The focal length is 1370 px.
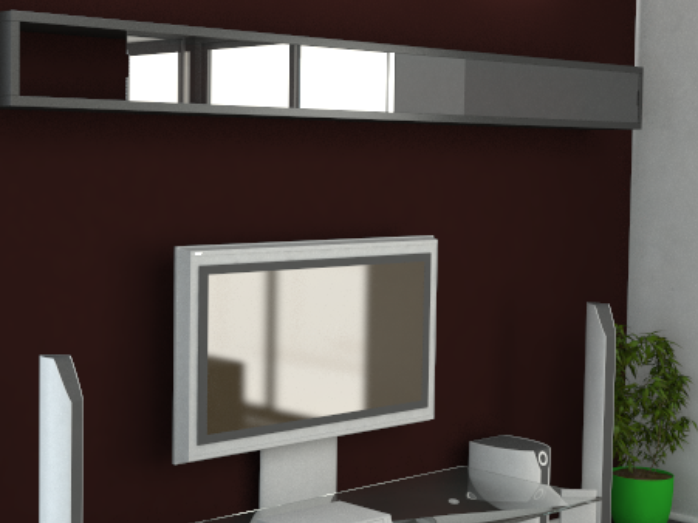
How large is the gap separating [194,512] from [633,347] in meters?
2.49

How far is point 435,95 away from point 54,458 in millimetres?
2292

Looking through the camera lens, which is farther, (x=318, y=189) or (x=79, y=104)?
(x=318, y=189)

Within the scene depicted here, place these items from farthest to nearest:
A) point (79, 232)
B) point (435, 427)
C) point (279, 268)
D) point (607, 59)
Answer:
point (607, 59) > point (435, 427) > point (279, 268) > point (79, 232)

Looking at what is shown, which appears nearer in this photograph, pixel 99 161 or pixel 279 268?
pixel 99 161

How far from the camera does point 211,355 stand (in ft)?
16.6

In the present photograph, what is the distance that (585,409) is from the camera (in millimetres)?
6551

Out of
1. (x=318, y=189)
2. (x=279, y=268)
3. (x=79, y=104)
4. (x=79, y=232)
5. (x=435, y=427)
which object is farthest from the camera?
(x=435, y=427)

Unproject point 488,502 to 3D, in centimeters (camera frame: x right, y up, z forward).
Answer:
(56, -98, 573)

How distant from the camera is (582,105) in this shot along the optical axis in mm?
6490

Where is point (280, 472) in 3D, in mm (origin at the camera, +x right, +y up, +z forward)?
(-276, -851, 5545)

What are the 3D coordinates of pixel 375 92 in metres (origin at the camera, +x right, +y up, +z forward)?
(0.10, 0.67, 5.48)

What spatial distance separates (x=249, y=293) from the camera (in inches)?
204

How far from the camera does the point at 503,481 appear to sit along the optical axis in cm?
610

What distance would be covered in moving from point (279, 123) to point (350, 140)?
42cm

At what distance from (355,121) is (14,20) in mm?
1883

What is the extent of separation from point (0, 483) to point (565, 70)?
3219 millimetres

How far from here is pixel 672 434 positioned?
7027 millimetres

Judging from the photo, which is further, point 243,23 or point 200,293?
point 243,23

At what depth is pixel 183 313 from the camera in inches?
197

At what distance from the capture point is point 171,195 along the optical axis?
5135mm

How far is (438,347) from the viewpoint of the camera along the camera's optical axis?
633 centimetres

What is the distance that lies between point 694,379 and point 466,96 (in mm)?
2209
